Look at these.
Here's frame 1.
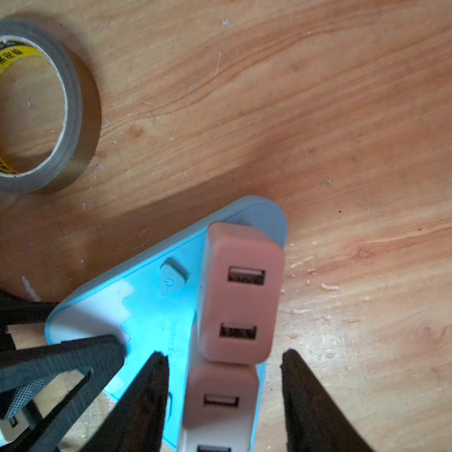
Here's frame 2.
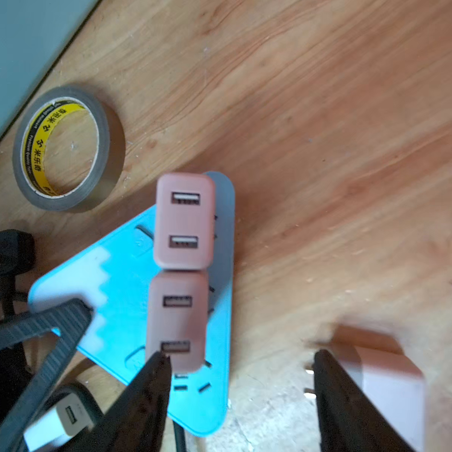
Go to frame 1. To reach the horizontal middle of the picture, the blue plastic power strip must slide right.
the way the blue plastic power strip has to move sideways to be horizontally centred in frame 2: right.
